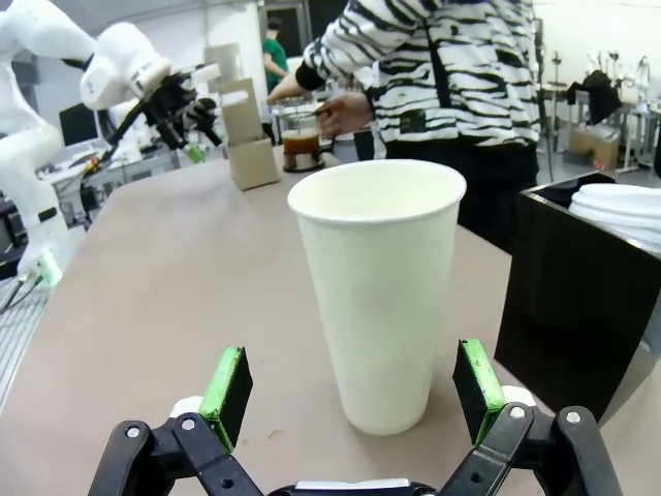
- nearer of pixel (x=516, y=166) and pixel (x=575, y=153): Pixel (x=516, y=166).
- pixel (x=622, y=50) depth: 328.3 centimeters.
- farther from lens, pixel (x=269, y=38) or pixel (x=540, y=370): Pixel (x=269, y=38).
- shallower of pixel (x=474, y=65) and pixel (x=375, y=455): Pixel (x=375, y=455).
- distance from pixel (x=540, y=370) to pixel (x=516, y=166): 43.9 centimeters.
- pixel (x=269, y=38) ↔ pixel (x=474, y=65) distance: 437.9 centimeters.
